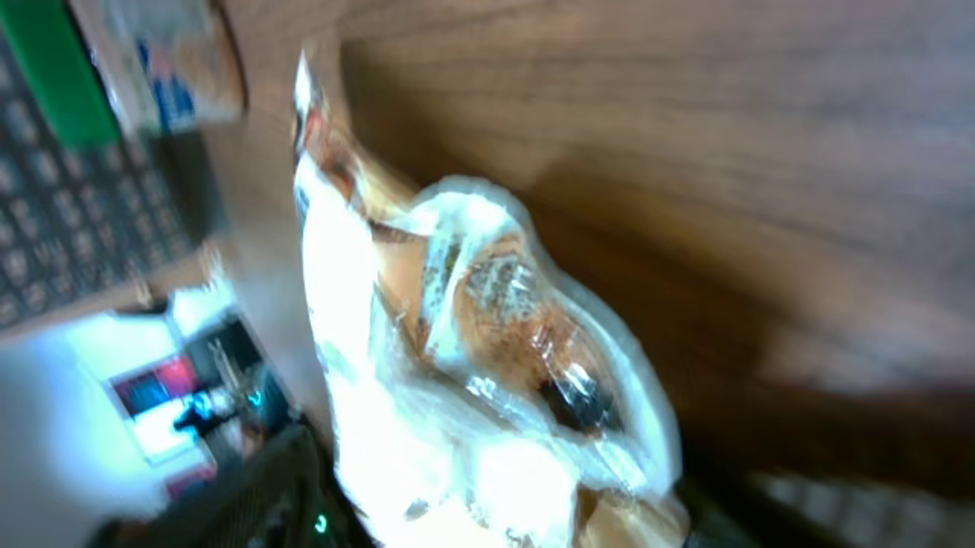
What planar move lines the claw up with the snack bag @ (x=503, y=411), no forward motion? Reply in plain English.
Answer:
To face the snack bag @ (x=503, y=411) head-on, the hand should translate 0 centimetres to the right and 1 centimetre up.
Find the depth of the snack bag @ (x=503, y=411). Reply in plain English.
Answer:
Looking through the camera, the snack bag @ (x=503, y=411) is about 9 centimetres away.
